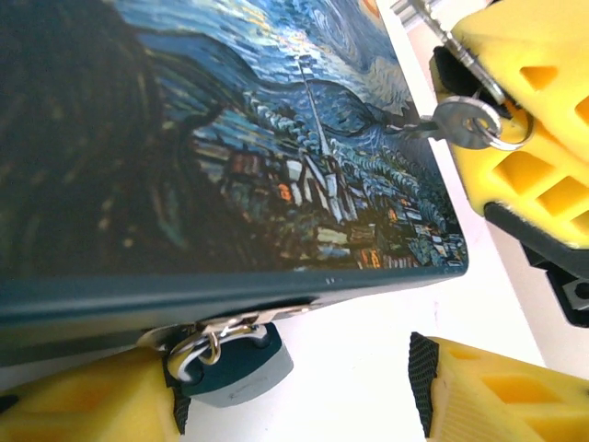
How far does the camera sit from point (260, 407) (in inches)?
4.88

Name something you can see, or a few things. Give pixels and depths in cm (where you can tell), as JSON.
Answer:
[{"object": "key", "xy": [465, 121], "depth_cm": 7.8}, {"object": "padlock", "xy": [235, 369]}]

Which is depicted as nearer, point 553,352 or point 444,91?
point 444,91

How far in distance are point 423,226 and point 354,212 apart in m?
0.029

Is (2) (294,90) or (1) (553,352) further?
(1) (553,352)

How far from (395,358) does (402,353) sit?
0.010 m

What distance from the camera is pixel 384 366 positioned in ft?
0.622

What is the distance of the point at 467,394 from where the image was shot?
6.3 centimetres

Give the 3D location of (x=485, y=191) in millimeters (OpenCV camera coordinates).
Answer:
(48, -7, 90)

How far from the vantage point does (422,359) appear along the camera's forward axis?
8.5cm

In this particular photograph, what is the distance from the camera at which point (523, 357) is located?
39.8 centimetres

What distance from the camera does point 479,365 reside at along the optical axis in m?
0.073

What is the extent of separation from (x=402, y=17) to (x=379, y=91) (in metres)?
0.626

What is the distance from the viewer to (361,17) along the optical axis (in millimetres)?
110

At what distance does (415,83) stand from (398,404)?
433 mm

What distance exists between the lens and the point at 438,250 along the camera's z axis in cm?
8.7

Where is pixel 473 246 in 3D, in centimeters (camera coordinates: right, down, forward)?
(20.4, 2.9, 41.2)

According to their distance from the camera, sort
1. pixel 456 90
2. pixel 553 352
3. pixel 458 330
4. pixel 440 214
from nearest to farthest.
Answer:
pixel 456 90 → pixel 440 214 → pixel 458 330 → pixel 553 352
